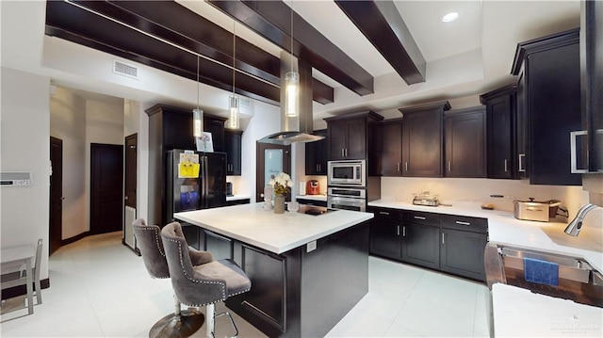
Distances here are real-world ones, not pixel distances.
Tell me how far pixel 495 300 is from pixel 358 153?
3.24 metres

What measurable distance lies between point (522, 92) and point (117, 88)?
471cm

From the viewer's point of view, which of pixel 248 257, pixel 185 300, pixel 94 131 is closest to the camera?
pixel 185 300

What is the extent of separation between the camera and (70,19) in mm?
2146

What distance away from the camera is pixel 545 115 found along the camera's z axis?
1894 mm

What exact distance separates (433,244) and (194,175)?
3867mm

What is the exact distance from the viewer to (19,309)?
96.1 inches

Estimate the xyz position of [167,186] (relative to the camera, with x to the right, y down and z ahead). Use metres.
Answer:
(-2.19, 0.29, 3.87)

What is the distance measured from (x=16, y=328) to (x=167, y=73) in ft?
11.0

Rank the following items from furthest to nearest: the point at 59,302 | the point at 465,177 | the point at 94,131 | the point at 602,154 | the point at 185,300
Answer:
1. the point at 94,131
2. the point at 465,177
3. the point at 59,302
4. the point at 185,300
5. the point at 602,154

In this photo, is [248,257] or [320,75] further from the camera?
[320,75]

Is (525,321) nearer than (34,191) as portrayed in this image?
Yes

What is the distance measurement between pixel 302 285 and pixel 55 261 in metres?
4.28

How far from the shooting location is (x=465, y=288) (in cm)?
294

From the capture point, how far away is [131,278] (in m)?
3.17

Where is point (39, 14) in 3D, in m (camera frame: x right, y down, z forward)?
(-1.99, -1.17, 1.80)

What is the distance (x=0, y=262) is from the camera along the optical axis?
2348mm

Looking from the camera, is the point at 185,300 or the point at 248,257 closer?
the point at 185,300

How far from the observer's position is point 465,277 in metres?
3.16

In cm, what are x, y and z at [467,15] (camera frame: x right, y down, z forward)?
(166, -153, 236)

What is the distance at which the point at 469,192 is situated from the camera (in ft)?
12.1

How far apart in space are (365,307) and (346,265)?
569 mm

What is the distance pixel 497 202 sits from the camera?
3.43 metres
